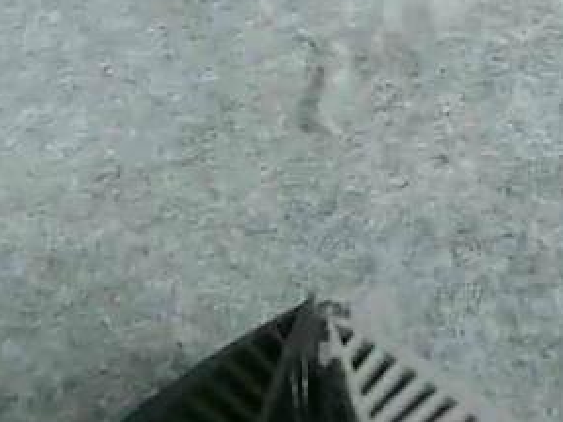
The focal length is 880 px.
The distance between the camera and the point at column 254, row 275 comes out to 24cm.
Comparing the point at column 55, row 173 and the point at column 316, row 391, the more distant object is the point at column 55, row 173.
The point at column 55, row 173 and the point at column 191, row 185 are 4cm apart.
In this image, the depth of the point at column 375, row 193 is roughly 25cm.
